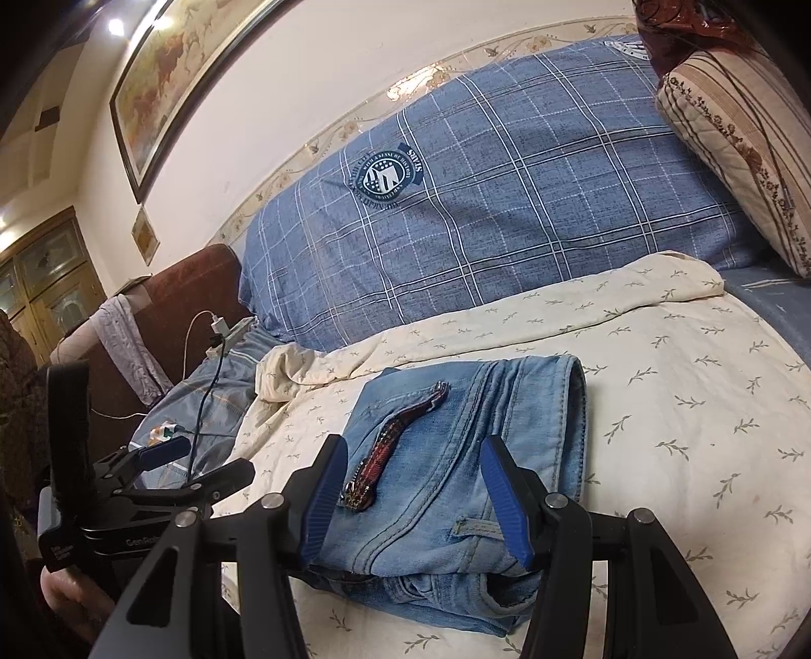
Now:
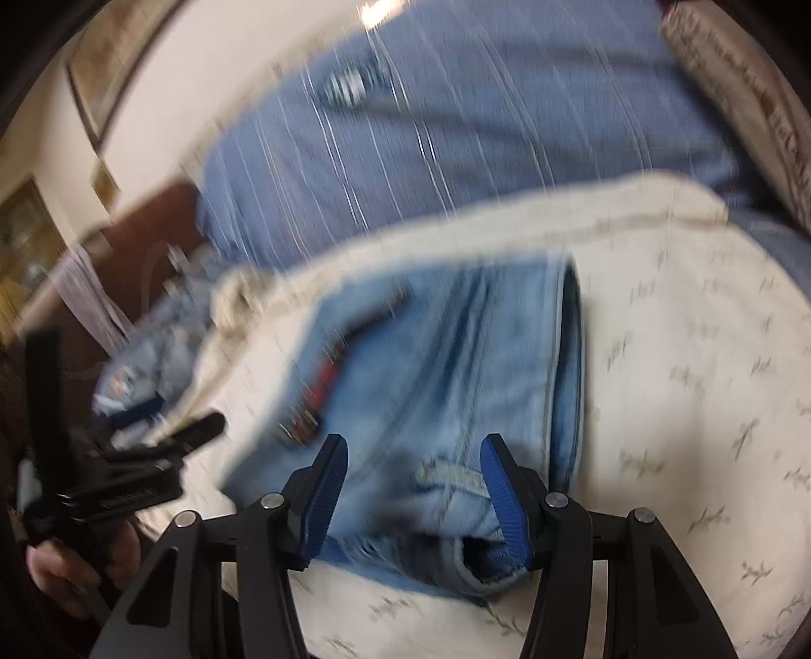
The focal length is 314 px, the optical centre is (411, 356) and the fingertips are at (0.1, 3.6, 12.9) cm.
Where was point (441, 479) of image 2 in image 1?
[470, 532]
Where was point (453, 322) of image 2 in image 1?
[482, 411]
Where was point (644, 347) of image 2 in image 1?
[639, 422]
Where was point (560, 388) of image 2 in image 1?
[565, 463]
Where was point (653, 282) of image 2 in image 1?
[650, 365]
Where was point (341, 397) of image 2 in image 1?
[392, 472]
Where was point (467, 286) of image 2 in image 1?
[493, 381]
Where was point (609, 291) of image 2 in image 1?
[611, 376]
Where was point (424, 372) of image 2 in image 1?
[457, 450]
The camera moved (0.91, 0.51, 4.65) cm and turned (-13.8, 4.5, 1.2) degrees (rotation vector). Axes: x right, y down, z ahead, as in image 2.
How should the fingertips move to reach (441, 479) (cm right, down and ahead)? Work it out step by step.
In image 1: (470, 532)
Lens distortion: too large to triangulate
Depth by eye: about 11.8 cm
Right of the camera: about 1.2 cm
Down from the camera: about 4.9 cm
Offset = (right, down, depth) - fingertips = (1.2, 4.9, 11.8) - (0.1, 3.6, 12.9) = (1.1, 1.3, -1.1) cm
Would closing now pinch that exact spot? yes
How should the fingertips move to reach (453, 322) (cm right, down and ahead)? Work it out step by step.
In image 1: (482, 411)
Lens distortion: too large to triangulate
Depth by eye: about 17.3 cm
Right of the camera = (x - centre x) * depth / focal length = (453 - 411) * 17.3 / 314 = 2.3 cm
Down from the camera = (y - centre y) * depth / focal length = (322 - 356) * 17.3 / 314 = -1.9 cm
Offset = (right, down, depth) - fingertips = (2.3, -1.9, 17.3) - (0.1, 3.6, 12.9) = (2.2, -5.5, 4.4) cm
Would closing now pinch that exact spot? no
